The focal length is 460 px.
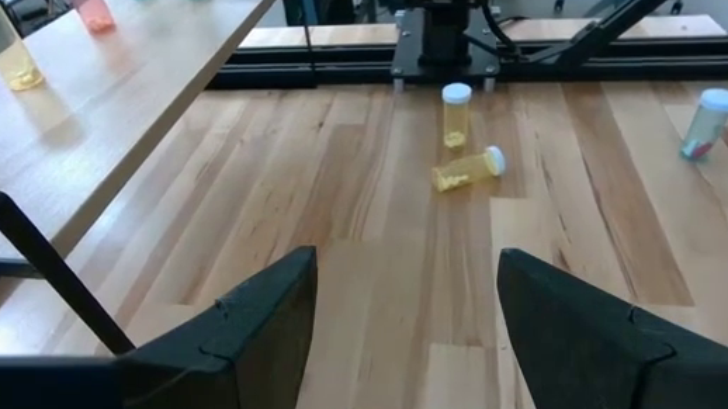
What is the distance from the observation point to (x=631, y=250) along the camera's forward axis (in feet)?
1.09

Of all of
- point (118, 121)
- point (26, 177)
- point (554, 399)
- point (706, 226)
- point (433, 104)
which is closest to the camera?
point (554, 399)

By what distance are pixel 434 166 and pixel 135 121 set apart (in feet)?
0.84

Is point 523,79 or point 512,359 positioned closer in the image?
point 512,359

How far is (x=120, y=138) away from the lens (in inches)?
9.94

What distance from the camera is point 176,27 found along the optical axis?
14.49 inches

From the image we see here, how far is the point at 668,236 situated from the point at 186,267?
375 millimetres

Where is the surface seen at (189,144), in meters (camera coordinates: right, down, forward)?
(-0.191, -0.066, 0.500)

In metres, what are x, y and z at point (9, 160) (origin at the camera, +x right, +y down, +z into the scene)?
(-0.192, -0.024, 0.248)

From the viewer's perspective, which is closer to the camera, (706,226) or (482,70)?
(706,226)

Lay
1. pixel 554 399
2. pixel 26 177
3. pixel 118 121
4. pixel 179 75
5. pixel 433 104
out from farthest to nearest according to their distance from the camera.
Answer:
pixel 433 104, pixel 179 75, pixel 118 121, pixel 26 177, pixel 554 399

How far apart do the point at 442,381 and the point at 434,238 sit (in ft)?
0.39

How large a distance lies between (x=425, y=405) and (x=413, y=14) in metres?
0.53

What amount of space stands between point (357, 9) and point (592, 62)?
2.00 m

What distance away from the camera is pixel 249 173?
0.45 metres

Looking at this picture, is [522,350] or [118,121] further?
[118,121]

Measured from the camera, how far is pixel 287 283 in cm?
8.3

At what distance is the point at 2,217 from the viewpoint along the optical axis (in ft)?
0.56

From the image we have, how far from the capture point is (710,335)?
27.9cm

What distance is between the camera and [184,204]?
426 millimetres

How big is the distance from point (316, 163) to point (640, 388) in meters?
0.40

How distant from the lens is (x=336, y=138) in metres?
0.48

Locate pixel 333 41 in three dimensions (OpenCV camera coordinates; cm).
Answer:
(-4.3, -23.1, 63.7)
